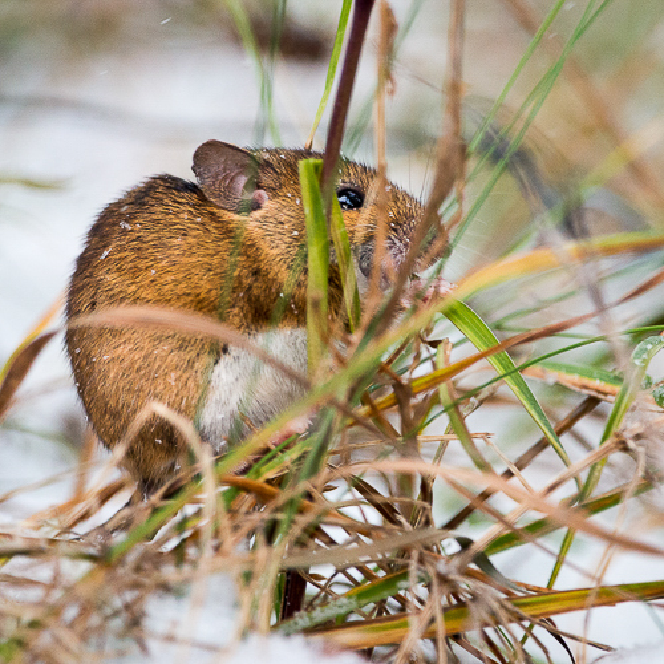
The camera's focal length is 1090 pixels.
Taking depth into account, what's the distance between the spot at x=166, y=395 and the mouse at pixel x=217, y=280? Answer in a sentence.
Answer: distance from the spot at x=166, y=395 to the mouse at pixel x=217, y=280 is roughly 1.7 centimetres
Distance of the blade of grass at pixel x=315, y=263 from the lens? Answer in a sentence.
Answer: The image puts the blade of grass at pixel x=315, y=263 at a depth of 11.0 centimetres.
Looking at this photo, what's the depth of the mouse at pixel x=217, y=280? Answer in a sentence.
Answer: The range from the camera to the mouse at pixel x=217, y=280 is 14.9 centimetres.
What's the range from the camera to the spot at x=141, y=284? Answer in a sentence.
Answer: Seen from the camera, the spot at x=141, y=284 lies at a depth of 14.6 centimetres.
